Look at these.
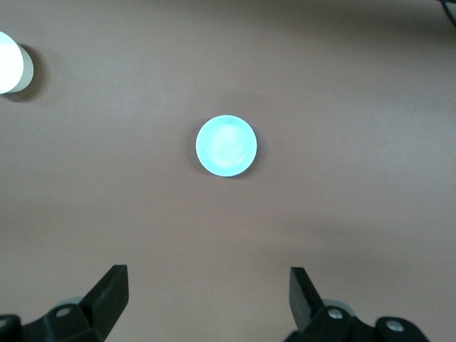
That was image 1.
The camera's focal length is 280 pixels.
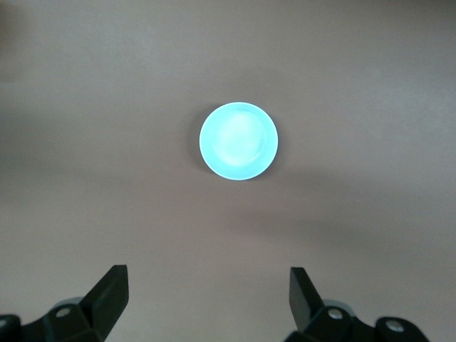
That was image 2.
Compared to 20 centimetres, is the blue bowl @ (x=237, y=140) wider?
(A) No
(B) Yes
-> (A)
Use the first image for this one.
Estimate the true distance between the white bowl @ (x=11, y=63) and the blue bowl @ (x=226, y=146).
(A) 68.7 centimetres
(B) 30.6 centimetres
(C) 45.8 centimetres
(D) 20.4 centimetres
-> (C)
